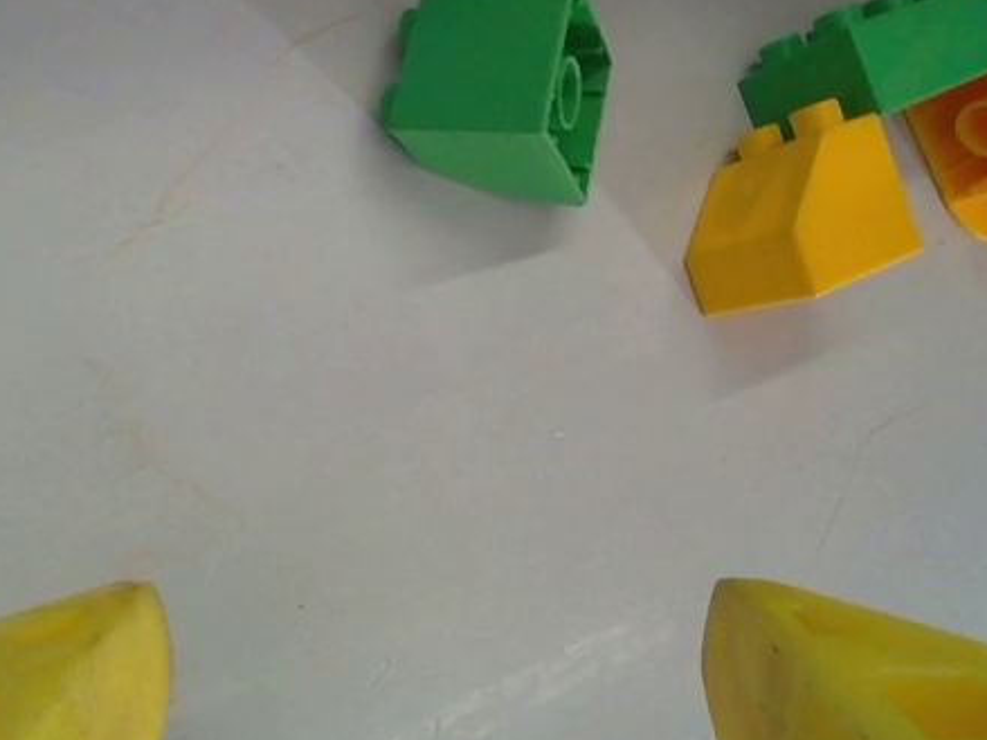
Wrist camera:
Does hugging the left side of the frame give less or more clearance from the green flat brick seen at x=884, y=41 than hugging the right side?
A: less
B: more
B: more
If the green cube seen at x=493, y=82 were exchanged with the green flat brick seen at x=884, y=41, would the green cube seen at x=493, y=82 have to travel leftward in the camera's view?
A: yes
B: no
B: no
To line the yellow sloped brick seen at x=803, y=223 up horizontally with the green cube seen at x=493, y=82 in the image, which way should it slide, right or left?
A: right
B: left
B: left
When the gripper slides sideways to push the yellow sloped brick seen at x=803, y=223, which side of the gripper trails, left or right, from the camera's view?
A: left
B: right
A: left
